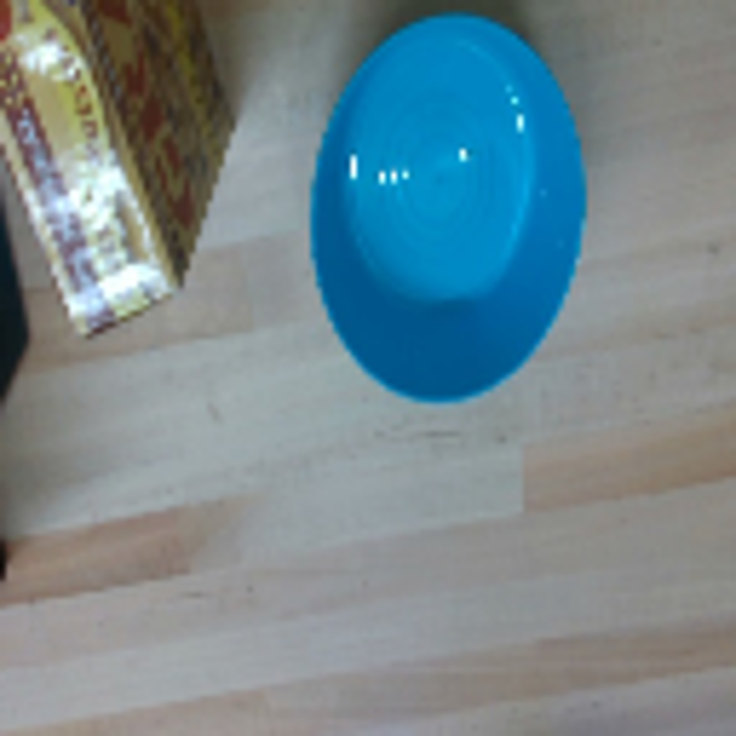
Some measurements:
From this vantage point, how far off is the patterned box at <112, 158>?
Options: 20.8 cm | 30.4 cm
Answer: 20.8 cm
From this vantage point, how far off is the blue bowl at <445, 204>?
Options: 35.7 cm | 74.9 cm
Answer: 35.7 cm
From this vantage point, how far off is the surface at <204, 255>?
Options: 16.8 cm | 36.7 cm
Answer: 36.7 cm
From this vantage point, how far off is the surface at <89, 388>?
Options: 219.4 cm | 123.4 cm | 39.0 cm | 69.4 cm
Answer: 39.0 cm
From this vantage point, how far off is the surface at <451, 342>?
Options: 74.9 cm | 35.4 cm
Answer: 35.4 cm
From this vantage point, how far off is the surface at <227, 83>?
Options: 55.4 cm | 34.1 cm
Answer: 34.1 cm
